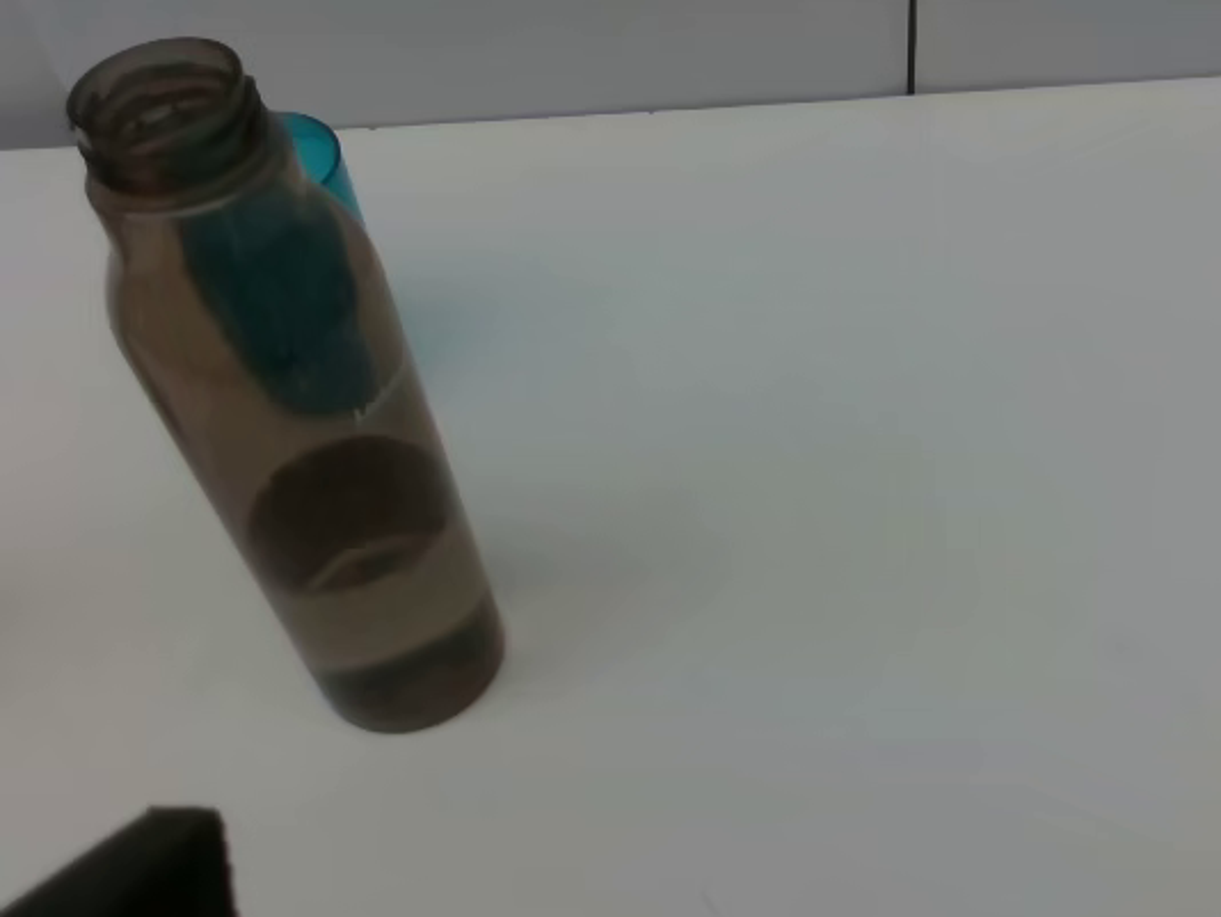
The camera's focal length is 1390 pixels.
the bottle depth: 32.7 cm
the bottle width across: 5.8 cm
